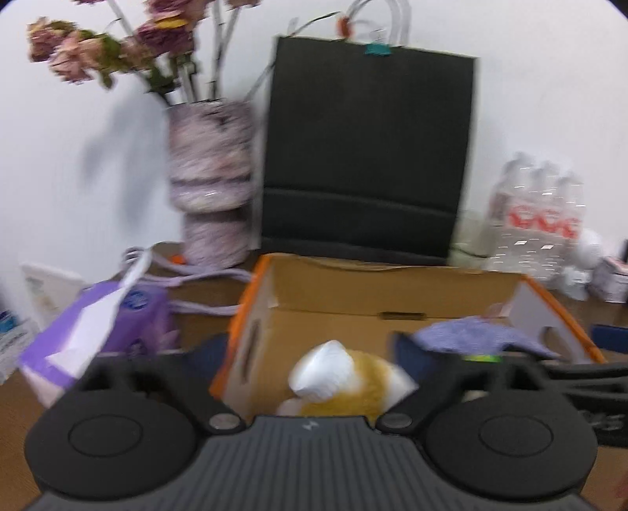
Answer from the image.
Comparing the spot at (259,73) with the purple tissue box near (98,334), the nearer to the camera is the purple tissue box near (98,334).
Seen from the camera, of the spot at (134,79) and the black paper bag near (365,153) the further one is the spot at (134,79).
The range from the camera to the purple cloth near (471,334) is 27 centimetres.
The distance from the camera to the spot at (427,162) is 32 centimetres.
